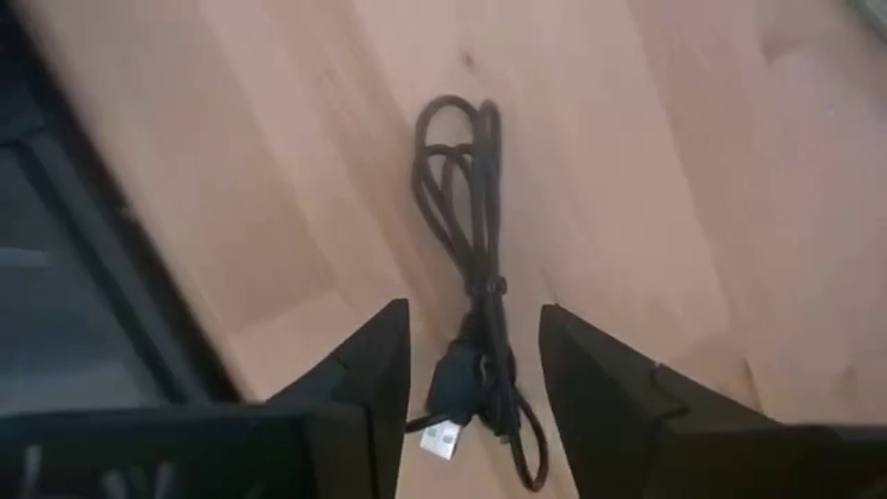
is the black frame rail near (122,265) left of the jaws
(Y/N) Y.
